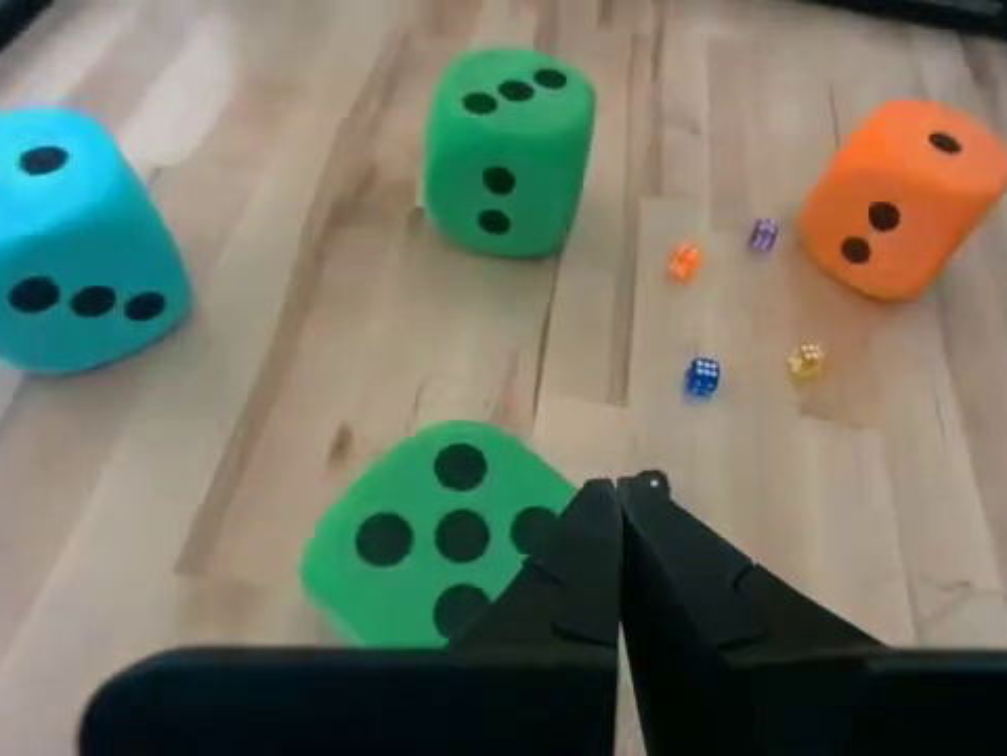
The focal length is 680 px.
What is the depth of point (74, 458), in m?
0.28
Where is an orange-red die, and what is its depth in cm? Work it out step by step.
Location: (919, 175)
Endpoints: (841, 147), (959, 242)
Span in the image = √((959 - 841)² + (242 - 147)²) = 151 px
Real span ≈ 7.8 cm
Distance from the camera = focal length × real span / span in the image = 680 × 7.8 / 151 = 35.1 cm
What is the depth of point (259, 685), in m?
0.04
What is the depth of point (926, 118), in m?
0.36
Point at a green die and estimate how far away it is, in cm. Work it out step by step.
Location: (426, 536)
Endpoints: (347, 629), (512, 440)
Span in the image = √((512 - 347)² + (629 - 440)²) = 251 px
Real span ≈ 7.6 cm
Distance from the camera = focal length × real span / span in the image = 680 × 7.6 / 251 = 20.6 cm
